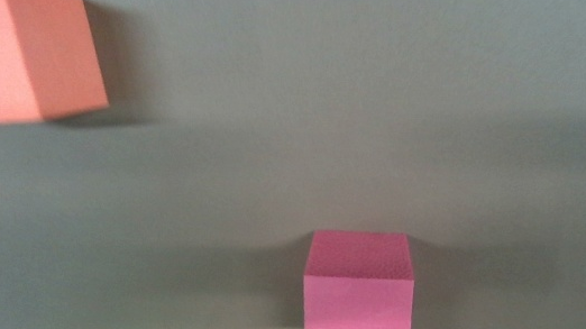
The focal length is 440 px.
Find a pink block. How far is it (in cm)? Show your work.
Position in the image: (359, 299)
Edge pixels: (303, 296), (412, 302)
Size in the image = √((412 - 303)² + (302 - 296)²) = 109 px
Real size ≈ 5.8 cm
Depth = focal length · real size / size in the image = 440 · 5.8 / 109 = 23.4 cm
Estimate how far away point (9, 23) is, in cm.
19.6
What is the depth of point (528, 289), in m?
0.293
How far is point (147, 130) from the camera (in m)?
0.267
